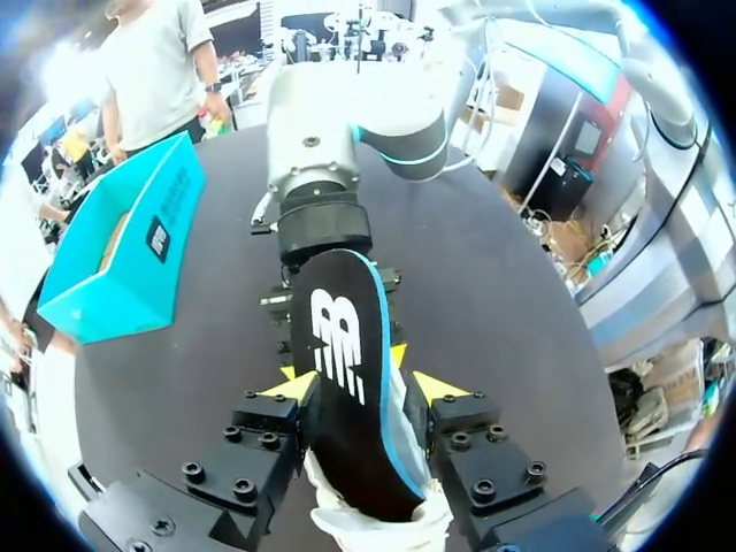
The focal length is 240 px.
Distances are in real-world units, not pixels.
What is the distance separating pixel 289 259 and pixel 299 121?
14.8 cm

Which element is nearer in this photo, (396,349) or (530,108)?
(396,349)

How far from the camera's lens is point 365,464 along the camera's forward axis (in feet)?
0.31

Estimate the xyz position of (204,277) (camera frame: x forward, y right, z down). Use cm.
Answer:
(30.6, -24.2, -0.6)

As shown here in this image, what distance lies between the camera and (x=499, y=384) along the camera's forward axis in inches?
9.85

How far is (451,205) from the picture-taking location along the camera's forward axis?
1.376 feet

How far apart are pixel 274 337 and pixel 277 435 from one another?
0.724 feet

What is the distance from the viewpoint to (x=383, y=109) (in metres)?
0.21

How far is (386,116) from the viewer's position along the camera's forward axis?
21.4 centimetres

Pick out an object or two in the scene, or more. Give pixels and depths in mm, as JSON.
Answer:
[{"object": "insole", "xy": [344, 380], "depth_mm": 113}]

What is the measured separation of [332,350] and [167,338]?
29.5cm

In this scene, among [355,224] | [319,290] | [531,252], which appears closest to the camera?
[319,290]

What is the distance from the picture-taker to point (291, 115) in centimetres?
19.6

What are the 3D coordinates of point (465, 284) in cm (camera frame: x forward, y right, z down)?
(32.6, 14.1, 0.4)

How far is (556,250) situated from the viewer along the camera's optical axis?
146.1 centimetres

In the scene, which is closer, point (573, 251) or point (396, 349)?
point (396, 349)

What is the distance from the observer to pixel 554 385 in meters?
0.24

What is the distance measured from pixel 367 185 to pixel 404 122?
0.729 feet
